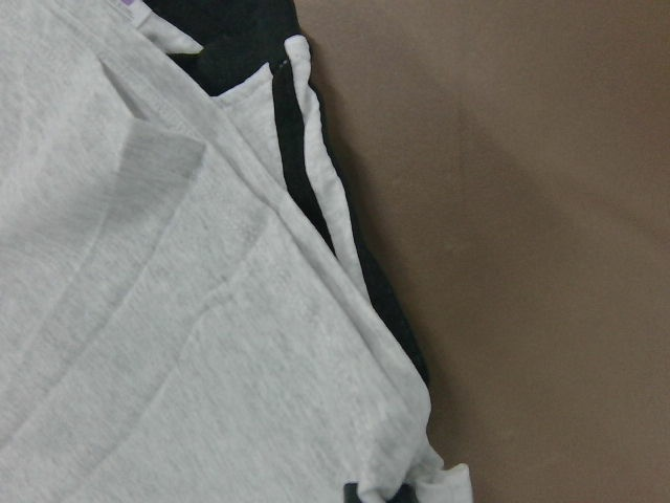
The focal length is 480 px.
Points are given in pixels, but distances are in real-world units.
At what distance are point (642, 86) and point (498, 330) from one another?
10.3 centimetres

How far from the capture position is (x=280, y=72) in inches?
7.88

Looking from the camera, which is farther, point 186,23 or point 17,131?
point 17,131

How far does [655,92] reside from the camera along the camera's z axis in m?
0.173

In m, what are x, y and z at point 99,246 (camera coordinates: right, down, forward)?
(-0.108, -0.001, 0.222)

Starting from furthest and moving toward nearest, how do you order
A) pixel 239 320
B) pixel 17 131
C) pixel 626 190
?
pixel 17 131 → pixel 239 320 → pixel 626 190

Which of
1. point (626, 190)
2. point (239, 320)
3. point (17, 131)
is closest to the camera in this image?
point (626, 190)

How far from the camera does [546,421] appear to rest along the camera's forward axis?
0.191 m

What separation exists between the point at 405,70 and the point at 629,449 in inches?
6.70

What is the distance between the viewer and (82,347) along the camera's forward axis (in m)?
0.229

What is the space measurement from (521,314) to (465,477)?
0.220 ft

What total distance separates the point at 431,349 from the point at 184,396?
4.39 inches

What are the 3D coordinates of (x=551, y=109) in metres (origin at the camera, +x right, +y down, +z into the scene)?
(0.080, -0.052, 0.181)

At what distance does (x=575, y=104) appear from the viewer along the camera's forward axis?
0.587 ft

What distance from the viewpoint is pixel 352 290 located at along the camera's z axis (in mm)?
179

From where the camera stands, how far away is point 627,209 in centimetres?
17.8

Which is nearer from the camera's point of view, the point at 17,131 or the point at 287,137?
the point at 287,137

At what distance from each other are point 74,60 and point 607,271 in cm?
24.2

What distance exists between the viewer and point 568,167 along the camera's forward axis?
0.595 ft

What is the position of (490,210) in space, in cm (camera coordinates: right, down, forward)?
(6.0, -1.6, 18.9)

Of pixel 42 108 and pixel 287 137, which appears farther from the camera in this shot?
pixel 42 108

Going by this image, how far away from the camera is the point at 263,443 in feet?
0.670

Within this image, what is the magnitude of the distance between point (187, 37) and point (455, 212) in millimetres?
137
